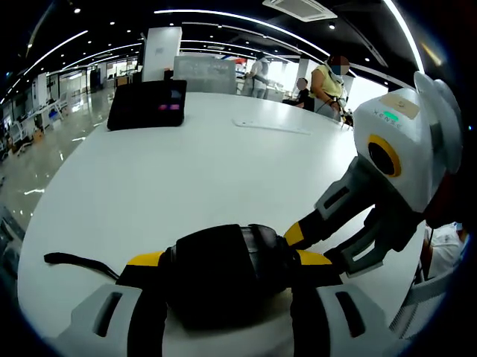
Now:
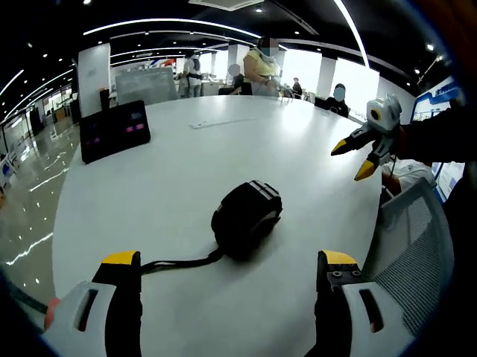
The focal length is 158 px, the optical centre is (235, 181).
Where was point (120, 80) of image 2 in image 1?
[179, 61]
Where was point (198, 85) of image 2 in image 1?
[263, 89]
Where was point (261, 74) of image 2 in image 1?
[327, 92]
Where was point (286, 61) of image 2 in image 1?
[353, 88]
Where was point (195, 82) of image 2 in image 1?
[260, 86]
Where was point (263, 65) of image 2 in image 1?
[330, 84]
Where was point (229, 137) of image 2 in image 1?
[269, 144]
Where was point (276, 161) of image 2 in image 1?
[314, 190]
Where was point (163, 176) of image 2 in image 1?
[170, 166]
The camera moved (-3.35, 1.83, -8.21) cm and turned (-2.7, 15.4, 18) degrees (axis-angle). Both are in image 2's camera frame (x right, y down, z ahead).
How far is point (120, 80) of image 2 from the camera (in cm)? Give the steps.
In image 1: (179, 61)
Lens distortion: too large to triangulate
Estimated depth ≈ 68.9 cm
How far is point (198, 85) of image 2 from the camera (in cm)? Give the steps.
In image 1: (263, 89)
Lens distortion: too large to triangulate
Estimated depth ≈ 239.8 cm
